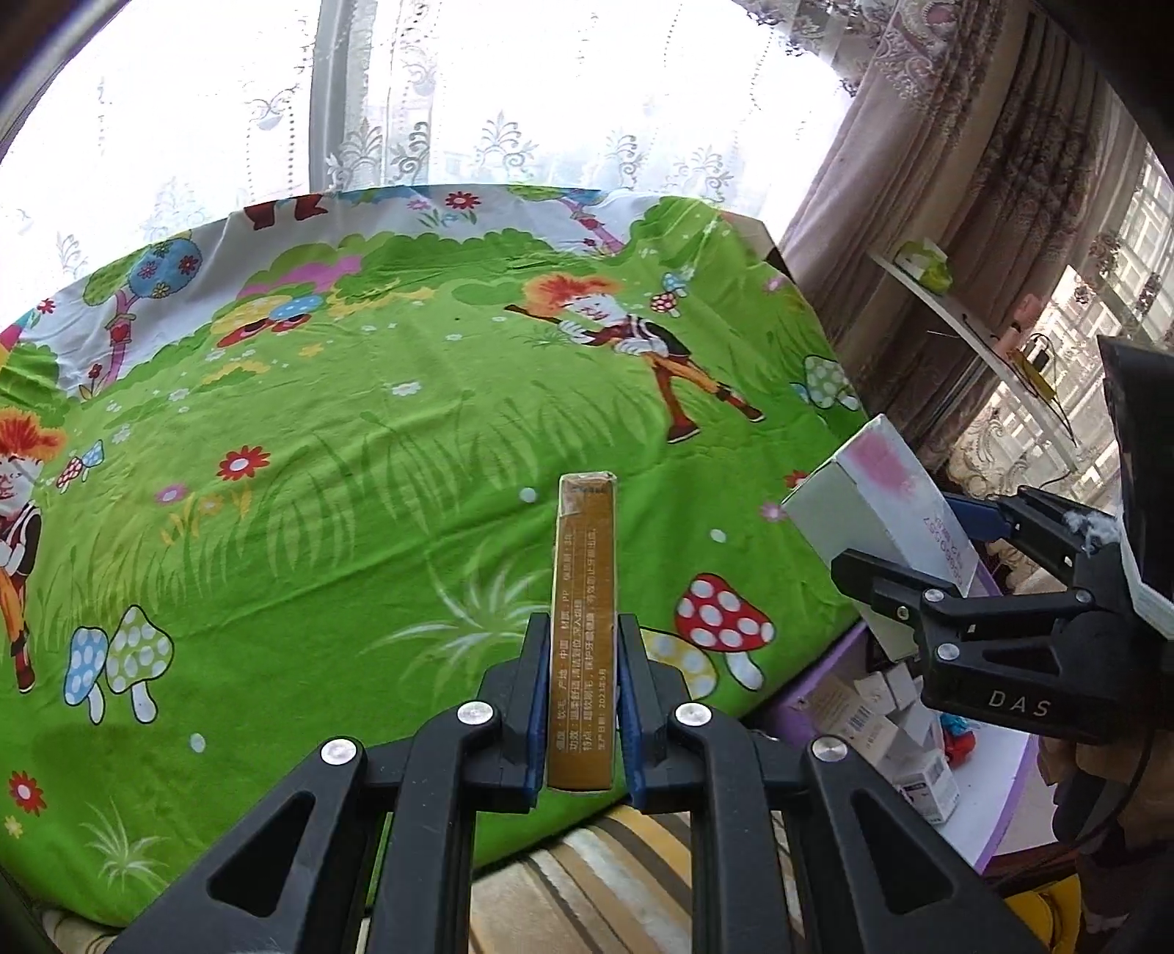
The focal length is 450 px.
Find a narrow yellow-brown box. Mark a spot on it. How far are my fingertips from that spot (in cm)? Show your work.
Where the fingertips would meet: at (578, 625), depth ≈ 13.1 cm
Narrow yellow-brown box: at (585, 624), depth ≈ 10.1 cm
Forward = object depth - fingertip depth = 10.1 - 13.1 = -3.0 cm
Right of the fingertips ≈ 0.2 cm
Down from the fingertips ≈ -0.8 cm
Straight-line distance = √(forward² + right² + down²) = √((-3.0)² + 0.2² + (-0.8)²) = 3.1 cm
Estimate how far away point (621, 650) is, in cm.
10.3
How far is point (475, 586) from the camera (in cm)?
22.3
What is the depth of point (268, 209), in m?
0.346
